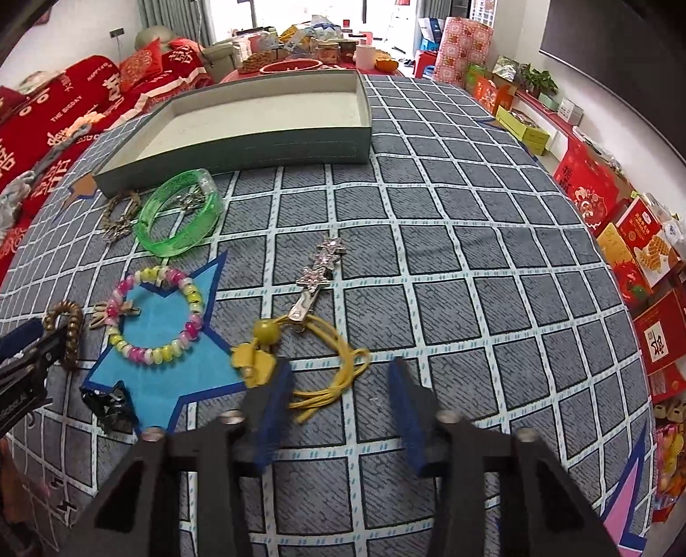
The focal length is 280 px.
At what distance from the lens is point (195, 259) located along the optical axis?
0.536 feet

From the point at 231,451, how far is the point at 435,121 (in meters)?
0.35

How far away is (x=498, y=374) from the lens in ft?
0.40

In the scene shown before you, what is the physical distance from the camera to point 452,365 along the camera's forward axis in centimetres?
12.7

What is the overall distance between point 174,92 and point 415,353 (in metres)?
2.01

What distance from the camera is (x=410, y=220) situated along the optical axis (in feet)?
0.58

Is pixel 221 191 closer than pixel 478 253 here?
No

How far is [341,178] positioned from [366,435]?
17.7 centimetres

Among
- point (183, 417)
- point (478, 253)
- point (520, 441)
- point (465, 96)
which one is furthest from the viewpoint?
point (465, 96)

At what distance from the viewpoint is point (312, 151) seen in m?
0.21

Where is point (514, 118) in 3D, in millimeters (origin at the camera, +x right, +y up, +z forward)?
(1111, 1060, 1300)

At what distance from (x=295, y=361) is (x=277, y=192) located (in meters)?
0.13

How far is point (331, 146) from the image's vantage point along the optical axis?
20.1cm

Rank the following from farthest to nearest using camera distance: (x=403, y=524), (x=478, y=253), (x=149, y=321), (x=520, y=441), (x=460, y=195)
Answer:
(x=460, y=195) → (x=478, y=253) → (x=149, y=321) → (x=403, y=524) → (x=520, y=441)

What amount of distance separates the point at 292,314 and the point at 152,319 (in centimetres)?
9.3

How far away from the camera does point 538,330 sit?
0.14 metres

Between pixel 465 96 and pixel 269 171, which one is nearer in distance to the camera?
pixel 269 171

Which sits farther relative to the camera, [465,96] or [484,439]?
[465,96]

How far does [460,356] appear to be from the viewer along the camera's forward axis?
0.423ft

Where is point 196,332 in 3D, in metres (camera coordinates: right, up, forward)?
(-0.079, -0.028, 0.130)

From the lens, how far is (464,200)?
195 millimetres

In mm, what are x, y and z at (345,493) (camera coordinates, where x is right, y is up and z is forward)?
(1, -93, 93)

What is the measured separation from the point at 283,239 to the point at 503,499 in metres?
0.17
